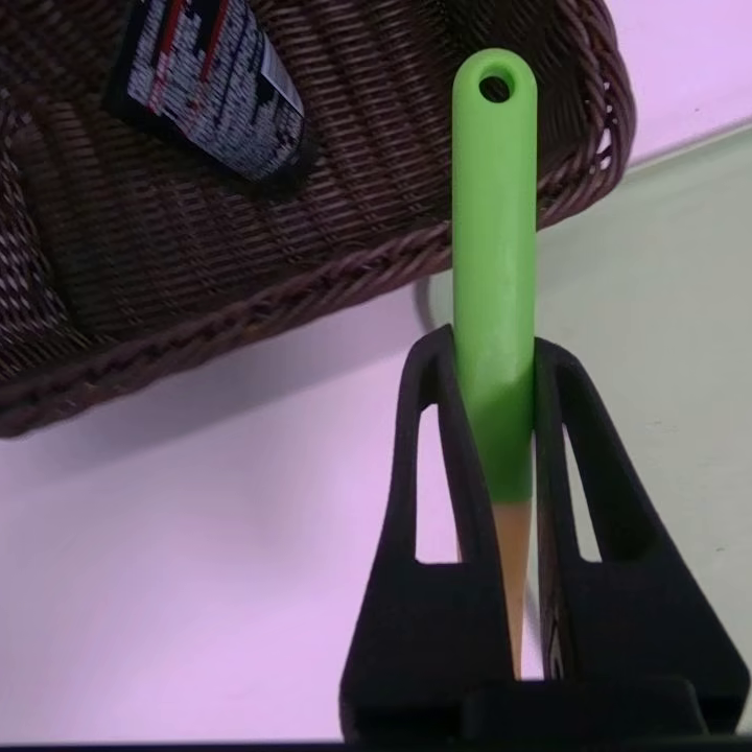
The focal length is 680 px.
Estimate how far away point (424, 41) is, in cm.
32.6
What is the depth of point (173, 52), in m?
0.213
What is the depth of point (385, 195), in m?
0.324
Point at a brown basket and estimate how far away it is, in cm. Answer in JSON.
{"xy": [39, 262], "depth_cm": 32.9}
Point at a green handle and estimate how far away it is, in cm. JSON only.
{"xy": [493, 123], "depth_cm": 11.6}
